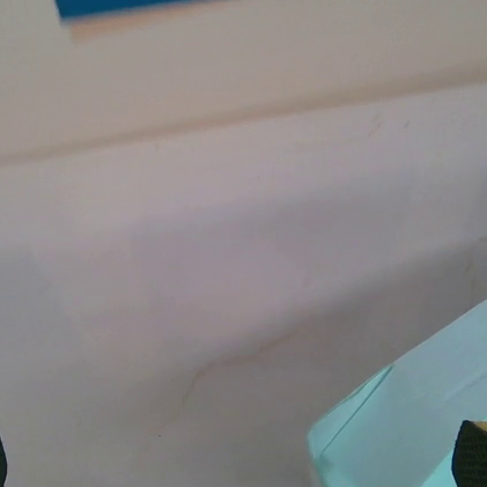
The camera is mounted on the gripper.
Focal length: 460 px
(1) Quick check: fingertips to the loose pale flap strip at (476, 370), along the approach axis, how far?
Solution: 3.0 inches
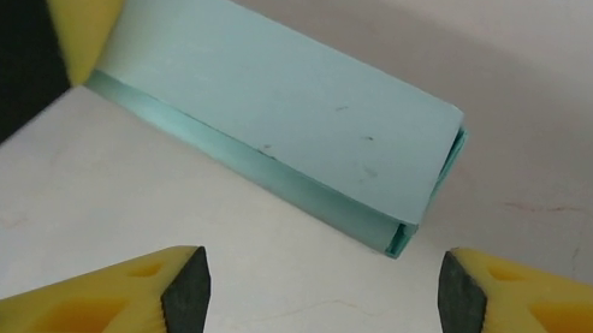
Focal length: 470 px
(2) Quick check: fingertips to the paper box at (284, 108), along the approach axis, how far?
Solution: 1.8 inches
